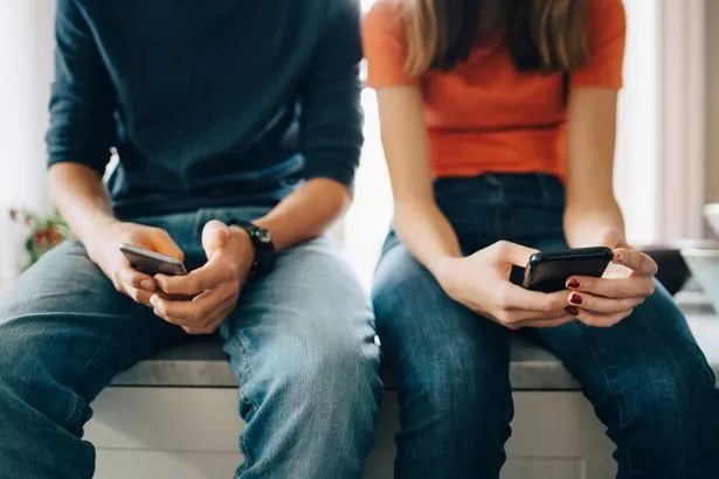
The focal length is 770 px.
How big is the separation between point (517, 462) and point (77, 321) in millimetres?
528

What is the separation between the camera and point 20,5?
1.72 meters

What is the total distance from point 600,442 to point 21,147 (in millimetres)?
1415

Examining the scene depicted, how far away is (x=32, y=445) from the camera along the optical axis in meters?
0.72

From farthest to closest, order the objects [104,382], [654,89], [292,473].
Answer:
[654,89], [104,382], [292,473]

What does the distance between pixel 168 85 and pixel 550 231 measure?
0.55 meters

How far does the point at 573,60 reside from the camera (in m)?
0.98

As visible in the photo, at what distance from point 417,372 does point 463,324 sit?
0.07m

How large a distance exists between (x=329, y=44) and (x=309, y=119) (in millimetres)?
112

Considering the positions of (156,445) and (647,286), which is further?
(156,445)

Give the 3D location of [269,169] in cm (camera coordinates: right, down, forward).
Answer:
(-13, -10, 110)

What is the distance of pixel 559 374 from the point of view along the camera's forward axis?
86 cm

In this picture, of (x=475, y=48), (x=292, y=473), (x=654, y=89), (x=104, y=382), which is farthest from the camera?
(x=654, y=89)

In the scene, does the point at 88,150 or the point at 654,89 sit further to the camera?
the point at 654,89

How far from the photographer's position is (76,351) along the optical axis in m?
0.81

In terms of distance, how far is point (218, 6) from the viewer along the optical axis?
3.43 feet

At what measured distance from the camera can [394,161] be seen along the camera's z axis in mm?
976

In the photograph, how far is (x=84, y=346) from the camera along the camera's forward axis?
2.68ft

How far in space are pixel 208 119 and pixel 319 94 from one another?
0.16 metres

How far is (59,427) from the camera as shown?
739 mm

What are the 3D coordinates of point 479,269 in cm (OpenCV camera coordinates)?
(13, 3, 80)

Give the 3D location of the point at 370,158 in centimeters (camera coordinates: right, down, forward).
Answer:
(2, -17, 163)

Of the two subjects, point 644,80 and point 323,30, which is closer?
point 323,30
